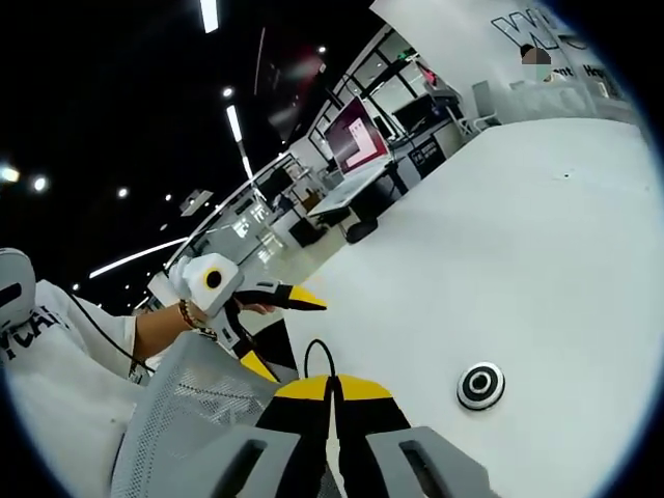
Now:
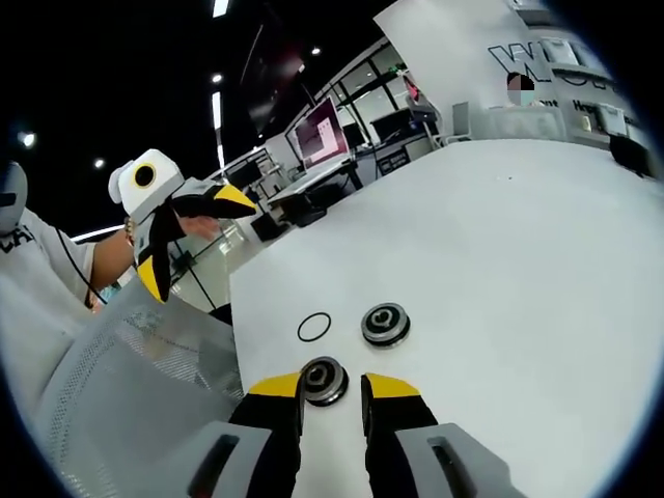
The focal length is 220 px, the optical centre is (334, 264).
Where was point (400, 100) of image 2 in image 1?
[417, 86]
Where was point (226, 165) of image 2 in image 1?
[254, 175]
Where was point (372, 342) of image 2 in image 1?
[468, 407]
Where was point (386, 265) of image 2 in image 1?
[467, 301]
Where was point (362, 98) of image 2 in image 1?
[378, 89]
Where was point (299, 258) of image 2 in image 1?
[360, 288]
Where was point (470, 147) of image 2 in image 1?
[508, 134]
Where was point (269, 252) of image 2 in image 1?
[321, 276]
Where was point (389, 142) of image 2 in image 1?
[417, 132]
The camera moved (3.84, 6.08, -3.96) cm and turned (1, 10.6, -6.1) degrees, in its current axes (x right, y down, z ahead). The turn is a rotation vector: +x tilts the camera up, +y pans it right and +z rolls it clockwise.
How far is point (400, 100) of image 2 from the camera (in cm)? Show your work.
Same point in image 1: (417, 86)
Lens distortion: too large to triangulate
Estimated depth ~ 248.0 cm
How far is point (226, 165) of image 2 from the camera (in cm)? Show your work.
Same point in image 1: (254, 175)
Lens distortion: too large to triangulate
Estimated depth ~ 412.4 cm
